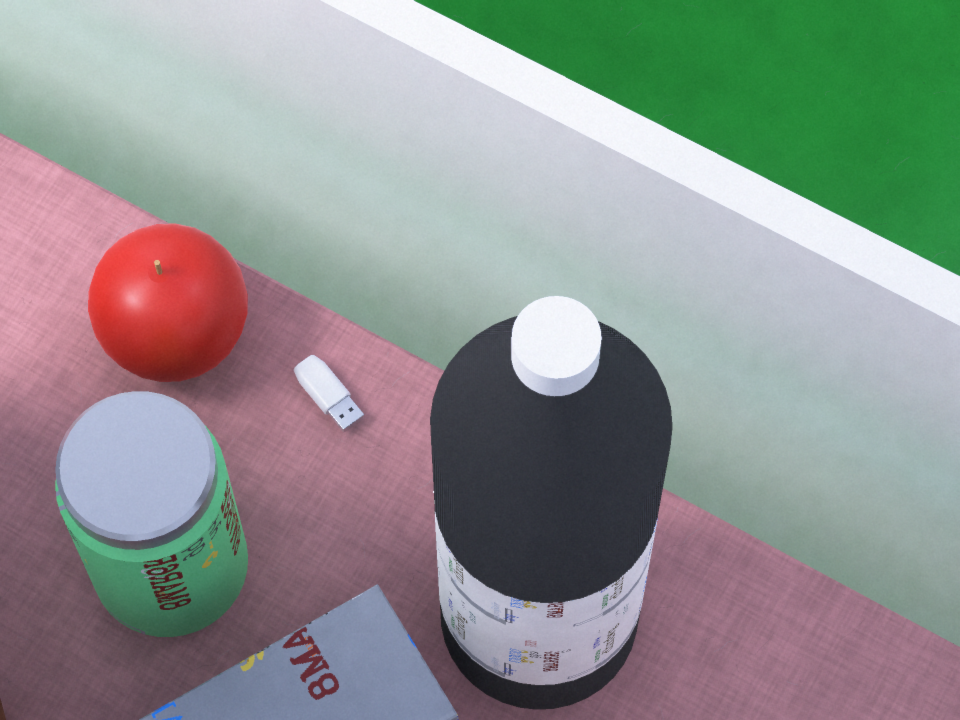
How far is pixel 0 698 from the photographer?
3.754 ft

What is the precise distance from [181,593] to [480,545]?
0.618 ft

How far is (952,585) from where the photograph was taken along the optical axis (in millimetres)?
1311

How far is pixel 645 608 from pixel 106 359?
0.27 meters

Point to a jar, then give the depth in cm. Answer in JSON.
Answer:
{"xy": [152, 513], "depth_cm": 103.9}

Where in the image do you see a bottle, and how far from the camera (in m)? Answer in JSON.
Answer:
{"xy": [546, 501], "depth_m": 0.917}

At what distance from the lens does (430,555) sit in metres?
1.17

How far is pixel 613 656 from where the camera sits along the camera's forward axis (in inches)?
43.71

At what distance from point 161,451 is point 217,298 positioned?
0.412 ft

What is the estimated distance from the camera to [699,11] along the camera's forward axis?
7.240ft

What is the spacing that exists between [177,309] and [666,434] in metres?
0.29

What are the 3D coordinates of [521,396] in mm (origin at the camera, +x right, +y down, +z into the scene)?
(14, 12, 892)

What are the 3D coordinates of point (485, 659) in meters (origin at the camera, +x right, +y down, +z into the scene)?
(0.002, 0.126, 1.094)

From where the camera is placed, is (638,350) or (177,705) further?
(177,705)

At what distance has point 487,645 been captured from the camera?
1.07m

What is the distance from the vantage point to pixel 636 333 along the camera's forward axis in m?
1.25

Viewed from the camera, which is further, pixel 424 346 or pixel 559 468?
pixel 424 346

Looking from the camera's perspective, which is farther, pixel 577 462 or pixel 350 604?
pixel 350 604

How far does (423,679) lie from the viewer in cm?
107.7
